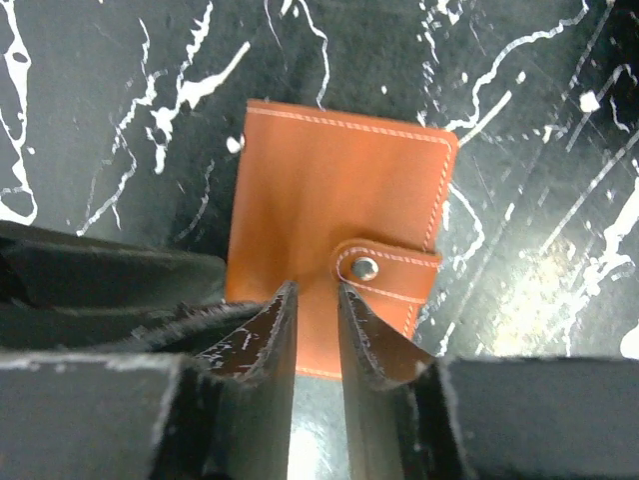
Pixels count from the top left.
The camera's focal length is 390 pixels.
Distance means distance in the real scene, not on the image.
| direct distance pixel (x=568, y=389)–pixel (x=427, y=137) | 0.118 m |
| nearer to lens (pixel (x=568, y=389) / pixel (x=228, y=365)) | pixel (x=568, y=389) |
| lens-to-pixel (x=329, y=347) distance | 0.158 m |
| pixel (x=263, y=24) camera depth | 0.149 m |
